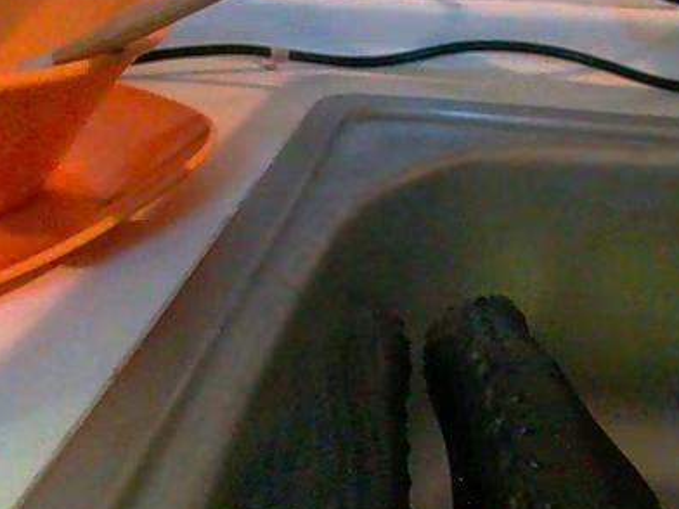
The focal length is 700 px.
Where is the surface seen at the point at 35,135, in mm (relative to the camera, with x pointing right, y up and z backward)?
(-86, 34, -201)

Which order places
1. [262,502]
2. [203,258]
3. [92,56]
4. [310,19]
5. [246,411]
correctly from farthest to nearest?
[310,19] > [203,258] > [92,56] > [246,411] > [262,502]

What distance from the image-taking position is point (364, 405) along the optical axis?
71mm

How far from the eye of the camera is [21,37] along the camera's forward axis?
29.2cm

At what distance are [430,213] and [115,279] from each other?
0.13m

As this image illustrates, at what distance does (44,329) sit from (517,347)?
14.6 cm

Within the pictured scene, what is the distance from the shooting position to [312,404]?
0.237 ft

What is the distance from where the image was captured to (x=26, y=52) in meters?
0.29

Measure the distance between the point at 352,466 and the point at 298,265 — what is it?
0.16 meters

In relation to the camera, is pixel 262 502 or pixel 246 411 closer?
pixel 262 502

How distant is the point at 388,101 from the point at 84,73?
175 mm

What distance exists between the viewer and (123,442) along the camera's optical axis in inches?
5.97

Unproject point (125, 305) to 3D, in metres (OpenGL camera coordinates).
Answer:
(-0.060, -0.015, -0.198)

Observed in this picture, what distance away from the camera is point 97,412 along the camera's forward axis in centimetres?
15.9

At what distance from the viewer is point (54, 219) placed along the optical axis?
230 millimetres

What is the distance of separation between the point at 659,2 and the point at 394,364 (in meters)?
0.34

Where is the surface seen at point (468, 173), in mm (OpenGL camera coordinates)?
(55, 34, -292)

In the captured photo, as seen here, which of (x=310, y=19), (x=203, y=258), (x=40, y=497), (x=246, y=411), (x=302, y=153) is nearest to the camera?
(x=40, y=497)

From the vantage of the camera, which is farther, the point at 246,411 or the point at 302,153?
the point at 302,153

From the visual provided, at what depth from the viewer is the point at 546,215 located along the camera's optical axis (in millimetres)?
302

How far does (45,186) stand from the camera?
247 millimetres

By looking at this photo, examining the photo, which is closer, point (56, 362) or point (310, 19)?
point (56, 362)

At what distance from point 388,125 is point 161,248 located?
0.438 ft
